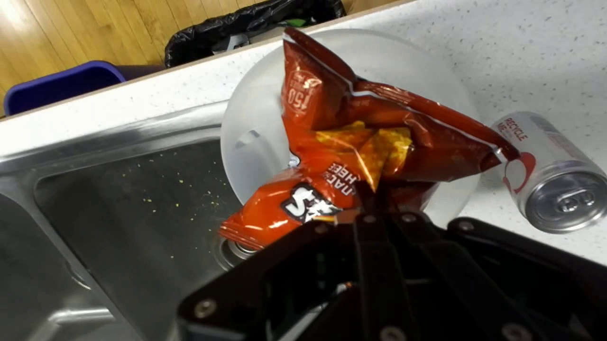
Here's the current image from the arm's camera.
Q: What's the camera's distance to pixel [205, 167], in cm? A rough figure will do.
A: The depth is 56 centimetres.
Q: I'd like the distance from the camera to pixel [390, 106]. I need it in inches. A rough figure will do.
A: I'd estimate 6 inches.
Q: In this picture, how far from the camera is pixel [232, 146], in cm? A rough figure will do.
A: I'd say 28 centimetres.
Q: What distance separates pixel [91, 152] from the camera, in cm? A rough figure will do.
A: It's 42 centimetres away.
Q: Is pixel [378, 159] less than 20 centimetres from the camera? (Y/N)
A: Y
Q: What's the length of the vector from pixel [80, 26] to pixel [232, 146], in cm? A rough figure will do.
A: About 132 centimetres apart.
